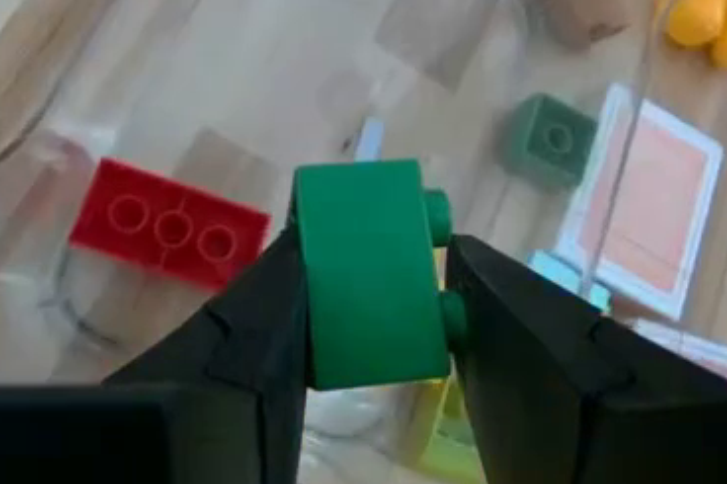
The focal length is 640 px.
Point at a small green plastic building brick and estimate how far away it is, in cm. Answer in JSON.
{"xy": [368, 275], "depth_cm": 8.9}
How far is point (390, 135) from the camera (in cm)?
28.5
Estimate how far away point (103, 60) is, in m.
0.260
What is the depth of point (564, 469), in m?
0.064
